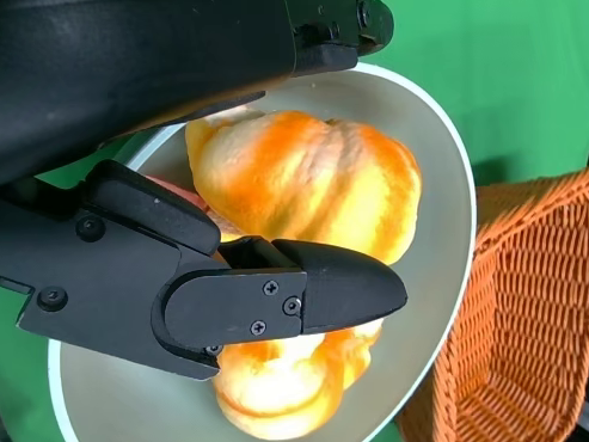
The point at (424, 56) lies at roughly 30.8 cm from the camera.
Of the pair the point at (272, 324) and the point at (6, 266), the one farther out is the point at (272, 324).
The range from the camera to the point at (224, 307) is 9.9 cm.
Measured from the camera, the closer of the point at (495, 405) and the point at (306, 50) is the point at (306, 50).
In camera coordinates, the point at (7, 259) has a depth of 7.8 cm.
